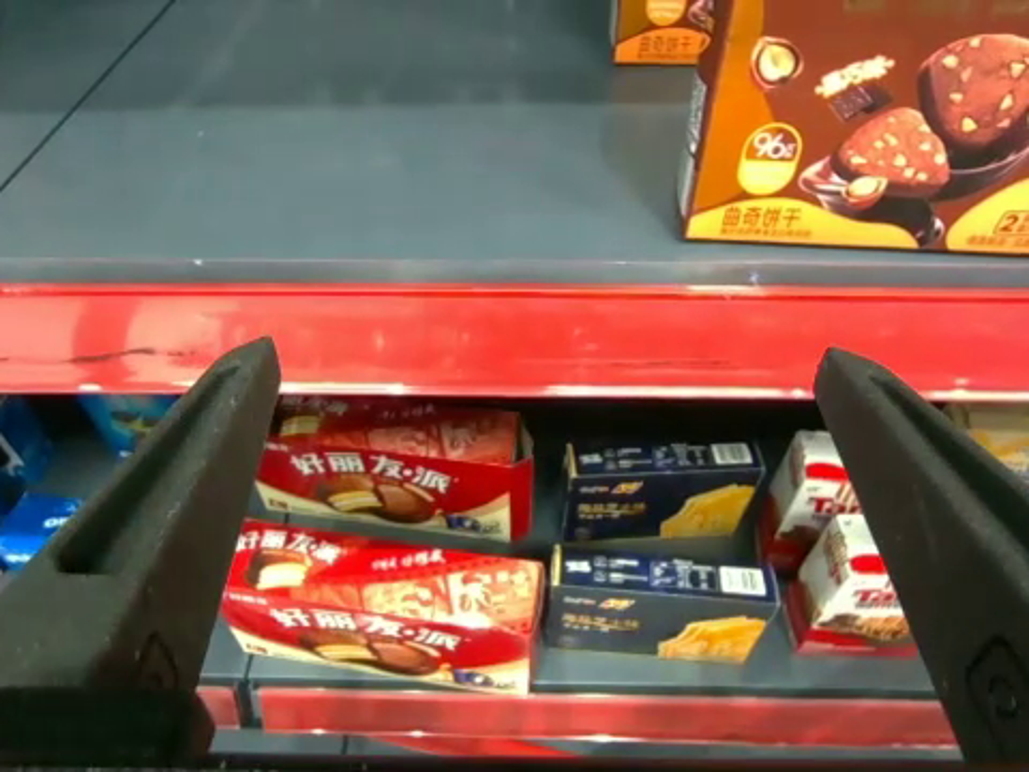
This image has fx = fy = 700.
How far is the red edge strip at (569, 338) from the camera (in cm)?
26.8
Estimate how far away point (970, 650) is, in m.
0.08
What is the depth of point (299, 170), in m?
0.30
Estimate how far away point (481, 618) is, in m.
0.49
